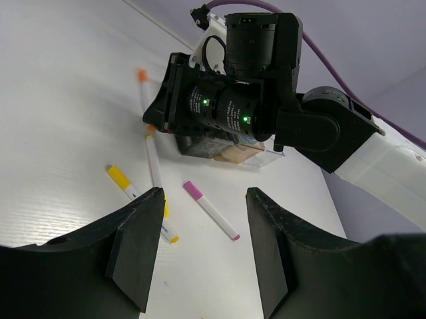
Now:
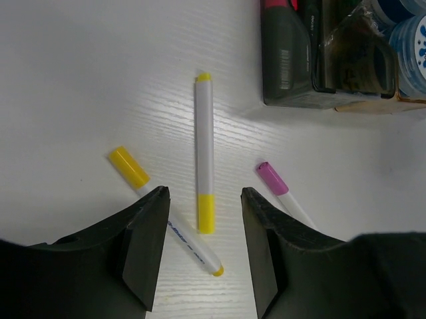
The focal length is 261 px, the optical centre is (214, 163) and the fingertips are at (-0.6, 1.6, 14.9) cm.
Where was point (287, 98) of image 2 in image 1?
[193, 145]
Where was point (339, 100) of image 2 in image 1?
[216, 148]
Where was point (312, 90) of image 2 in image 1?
[205, 137]
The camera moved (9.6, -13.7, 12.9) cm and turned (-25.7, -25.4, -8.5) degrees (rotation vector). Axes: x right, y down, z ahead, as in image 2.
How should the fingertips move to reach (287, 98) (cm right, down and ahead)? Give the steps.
Match in image 1: (193, 145)
Lens distortion: small
With the camera's turn undone = (193, 145) rotated by (25.7, 25.4, 8.5) degrees = (336, 12)
Shift in y = 12 - 98 = -86 px
Pixels from centre = 12 - 163 = -151 px
Depth = (focal length · move down - pixels from centre · move ahead) / shift = (261 · (-13.7) - (-151) · 12.9) / (-86) = (-3575.7 - (-1947.9)) / (-86) = -1627.8 / (-86) = 18.9 cm
Right of the camera = (x - centre x) · depth / focal length = (287 - 214) · 18.9 / 261 = 5.3 cm
Down from the camera = (y - centre y) · depth / focal length = (98 - 163) · 18.9 / 261 = -4.7 cm
From the fingertips = (right, down, depth) - fingertips = (5.3, -4.7, 18.9) - (-0.6, 1.6, 14.9) = (5.9, -6.3, 4.0) cm
Between the fingers? no
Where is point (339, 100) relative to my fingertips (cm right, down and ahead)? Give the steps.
Match in image 1: (216, 148)
Lens distortion: small
With the camera's turn undone = (216, 148) rotated by (25.7, 25.4, 8.5) degrees = (366, 17)
Shift in y = 17 - 100 = -83 px
Pixels from centre = 17 - 163 = -146 px
Depth = (focal length · move down - pixels from centre · move ahead) / shift = (261 · (-13.7) - (-146) · 12.9) / (-83) = (-3575.7 - (-1883.4)) / (-83) = -1692.3 / (-83) = 20.4 cm
Right of the camera = (x - centre x) · depth / focal length = (339 - 214) · 20.4 / 261 = 9.8 cm
Down from the camera = (y - centre y) · depth / focal length = (100 - 163) · 20.4 / 261 = -4.9 cm
From the fingertips = (right, down, depth) - fingertips = (9.8, -4.9, 20.4) - (-0.6, 1.6, 14.9) = (10.4, -6.5, 5.5) cm
Between the fingers? no
